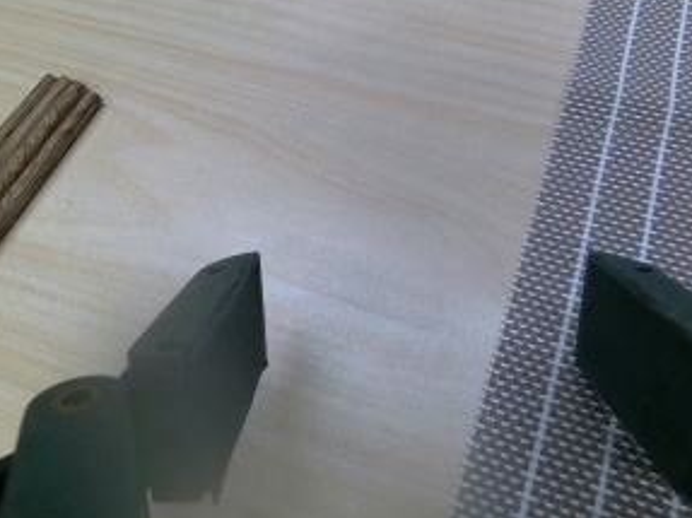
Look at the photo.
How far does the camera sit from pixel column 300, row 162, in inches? The range from the camera to pixel column 300, row 162 is 5.3 inches.
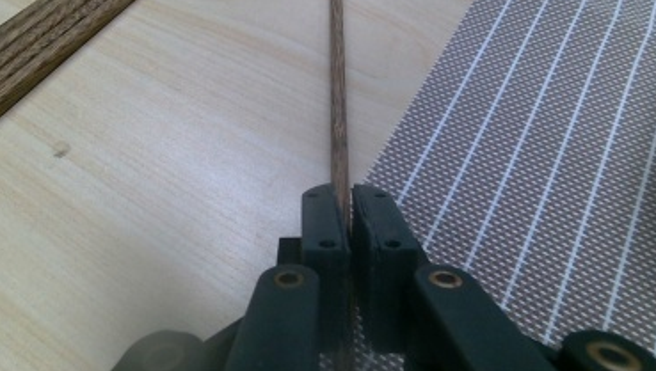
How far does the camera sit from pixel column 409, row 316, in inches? The range from the camera to pixel column 409, row 316 is 3.0 inches.
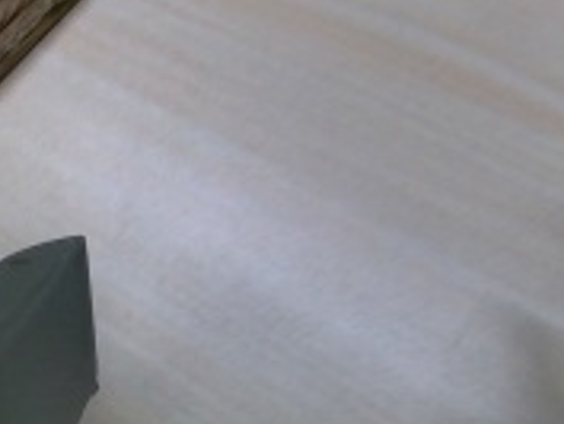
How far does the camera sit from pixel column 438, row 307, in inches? The range from the camera to pixel column 438, row 307 is 4.6 inches.
